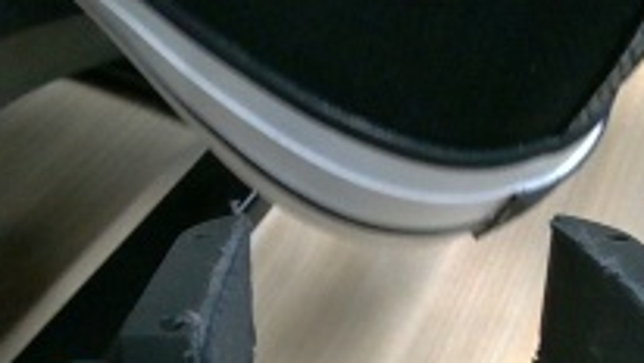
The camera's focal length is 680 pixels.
Relative to the camera, the spot at pixel <29, 45> sits at a depth of 14.0 cm.
Looking through the camera, the spot at pixel <617, 170> is about 24.9 cm away.
The distance between the lens and the spot at pixel <467, 361> is 20.0 cm.
